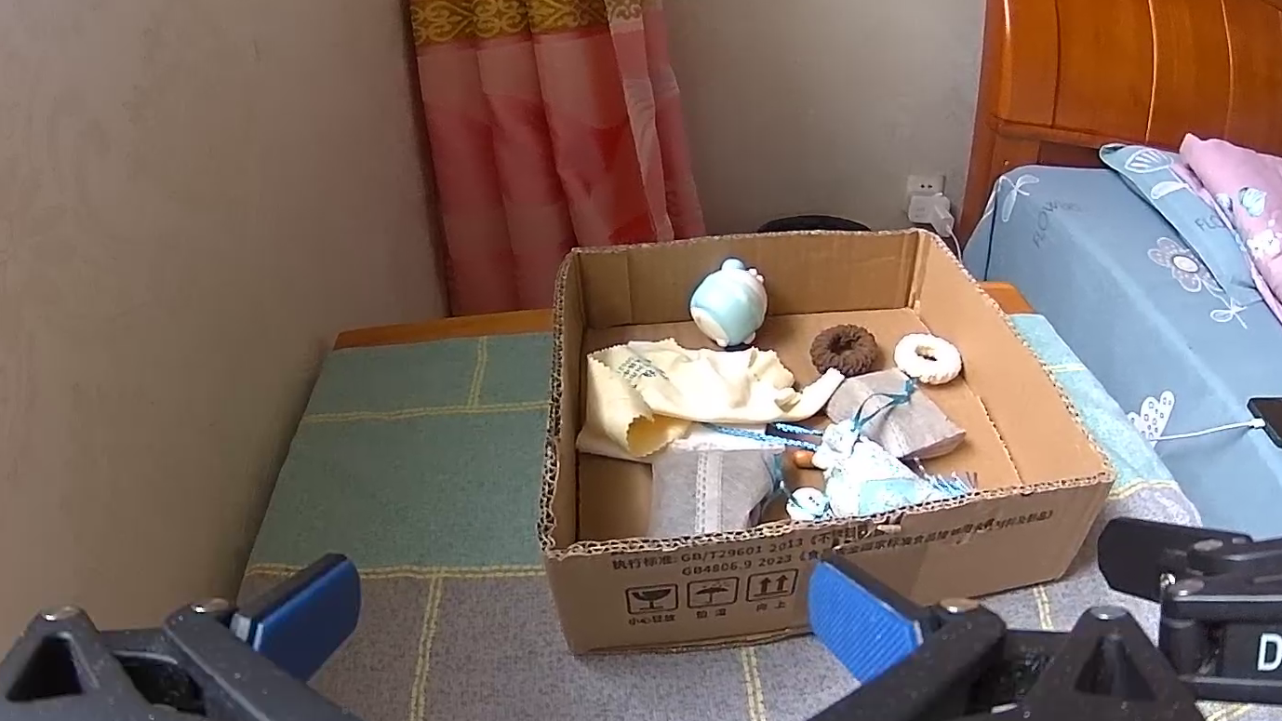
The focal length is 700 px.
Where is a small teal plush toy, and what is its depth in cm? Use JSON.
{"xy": [729, 304], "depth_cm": 42.7}
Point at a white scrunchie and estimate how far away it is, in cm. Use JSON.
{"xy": [926, 358], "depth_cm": 41.0}
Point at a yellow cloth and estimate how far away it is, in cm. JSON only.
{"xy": [647, 392], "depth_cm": 38.0}
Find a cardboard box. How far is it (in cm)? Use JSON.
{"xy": [626, 589], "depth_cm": 26.7}
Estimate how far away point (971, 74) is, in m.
1.106
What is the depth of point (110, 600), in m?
0.252
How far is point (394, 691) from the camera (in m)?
0.295
